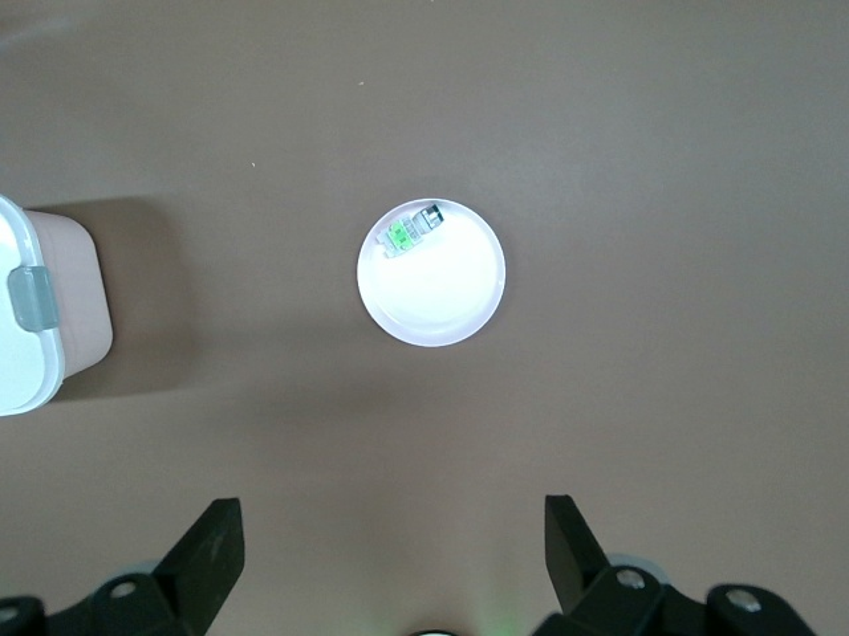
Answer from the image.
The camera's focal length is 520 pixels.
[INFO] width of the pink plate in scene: 18.5 cm
